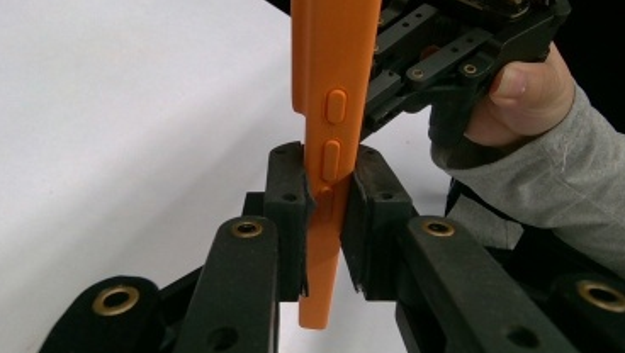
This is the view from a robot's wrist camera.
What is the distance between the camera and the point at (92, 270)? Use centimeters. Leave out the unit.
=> 20.3
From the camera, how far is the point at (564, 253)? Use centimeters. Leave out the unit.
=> 32.3
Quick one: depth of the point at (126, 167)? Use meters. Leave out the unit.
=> 0.254
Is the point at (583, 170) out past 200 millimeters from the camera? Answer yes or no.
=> yes
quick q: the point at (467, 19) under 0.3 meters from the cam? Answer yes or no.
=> yes
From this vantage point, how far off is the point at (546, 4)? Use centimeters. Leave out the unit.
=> 17.5
